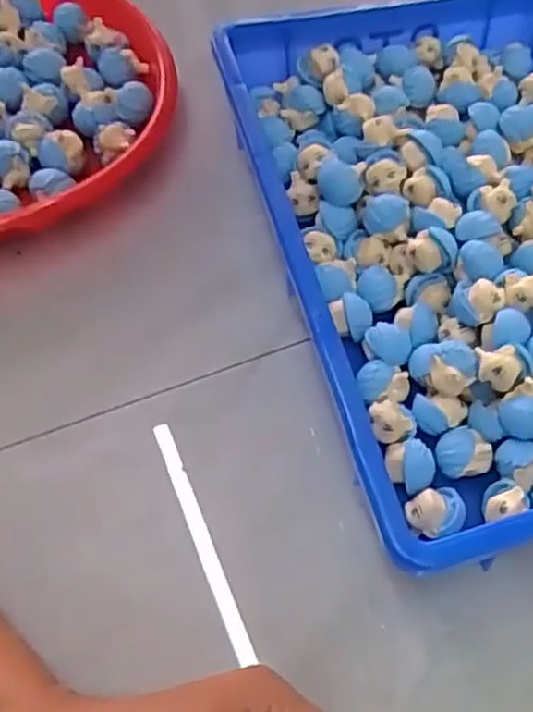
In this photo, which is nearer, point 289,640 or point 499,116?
point 289,640

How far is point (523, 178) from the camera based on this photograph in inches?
16.42

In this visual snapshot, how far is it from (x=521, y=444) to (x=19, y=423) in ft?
0.86

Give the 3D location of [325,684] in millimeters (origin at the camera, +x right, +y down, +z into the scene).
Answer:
(29, 152, 331)

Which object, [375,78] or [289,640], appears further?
[375,78]

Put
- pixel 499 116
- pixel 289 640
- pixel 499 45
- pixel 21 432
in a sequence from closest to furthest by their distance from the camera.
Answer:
pixel 289 640 → pixel 21 432 → pixel 499 116 → pixel 499 45

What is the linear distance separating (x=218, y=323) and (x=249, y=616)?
17.0cm

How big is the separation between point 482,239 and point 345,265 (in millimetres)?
80

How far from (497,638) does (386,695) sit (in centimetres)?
5.9

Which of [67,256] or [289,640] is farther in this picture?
[67,256]

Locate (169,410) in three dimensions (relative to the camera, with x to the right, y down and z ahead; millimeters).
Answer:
(-49, 30, 411)

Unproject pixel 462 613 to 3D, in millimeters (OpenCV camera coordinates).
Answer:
(95, 124, 336)

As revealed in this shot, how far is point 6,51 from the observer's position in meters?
0.52

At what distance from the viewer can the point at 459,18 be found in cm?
49.6

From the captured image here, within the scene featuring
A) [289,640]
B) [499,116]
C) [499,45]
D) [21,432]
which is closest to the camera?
[289,640]

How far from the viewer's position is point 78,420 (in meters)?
0.41

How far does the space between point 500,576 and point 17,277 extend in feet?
1.07

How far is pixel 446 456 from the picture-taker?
1.178 feet

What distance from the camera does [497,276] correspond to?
0.39 m

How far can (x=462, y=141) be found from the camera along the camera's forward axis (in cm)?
45.6

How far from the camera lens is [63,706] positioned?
26.3 centimetres

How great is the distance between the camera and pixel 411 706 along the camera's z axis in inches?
12.78

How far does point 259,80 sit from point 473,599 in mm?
354
